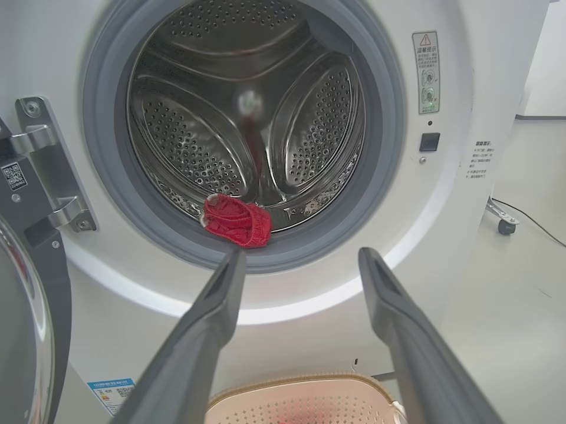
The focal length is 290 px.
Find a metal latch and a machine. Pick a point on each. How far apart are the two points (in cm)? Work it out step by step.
Metal latch: at (39, 145), depth ~ 22.8 cm
Machine: at (322, 109), depth ~ 34.3 cm
Offset across the image ~ 25.4 cm
Depth offset = 34.3 - 22.8 = 11.5 cm
Total distance = sqrt(offset across the image**2 + depth offset**2) = sqrt(25.4**2 + 11.5**2) = 27.9 cm
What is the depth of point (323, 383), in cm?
39.3
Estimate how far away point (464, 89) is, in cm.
27.7
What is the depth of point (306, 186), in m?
0.381
